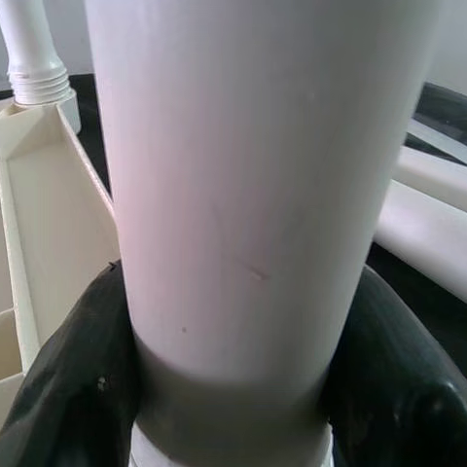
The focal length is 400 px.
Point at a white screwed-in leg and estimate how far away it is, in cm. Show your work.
Location: (37, 72)
Endpoints: (8, 73), (60, 59)
Size in pixels = sqrt((60 - 8)^2 + (73 - 59)^2) = 54 px
True size ≈ 4.4 cm
Distance = focal length * true size / size in pixels = 400 * 4.4 / 54 = 32.6 cm
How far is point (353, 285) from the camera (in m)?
0.058
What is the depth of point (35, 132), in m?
0.316
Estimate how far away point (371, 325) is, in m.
0.062
